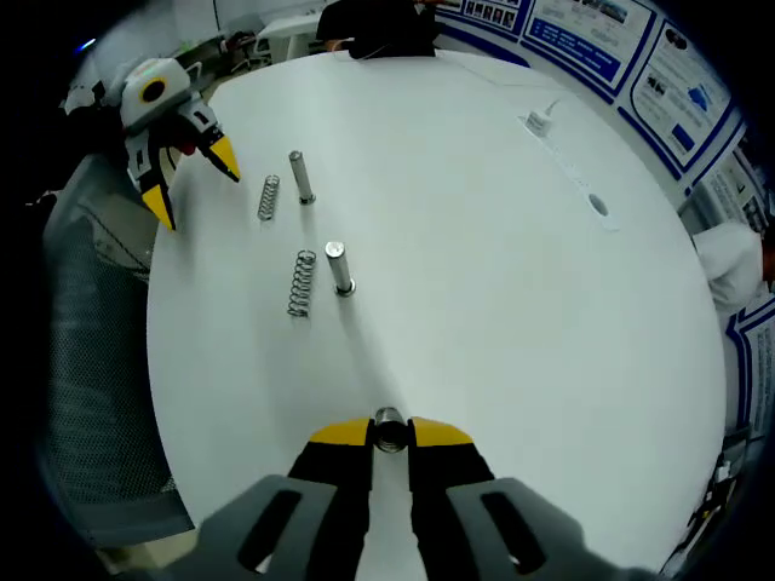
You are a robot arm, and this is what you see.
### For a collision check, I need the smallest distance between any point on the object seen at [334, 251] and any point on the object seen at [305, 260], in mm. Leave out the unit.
21

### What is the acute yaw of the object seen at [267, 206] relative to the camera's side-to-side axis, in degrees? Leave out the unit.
84

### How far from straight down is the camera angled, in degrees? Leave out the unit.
22

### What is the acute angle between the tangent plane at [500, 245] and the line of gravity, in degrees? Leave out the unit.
90

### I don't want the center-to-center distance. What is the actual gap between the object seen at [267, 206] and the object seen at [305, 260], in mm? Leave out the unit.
54

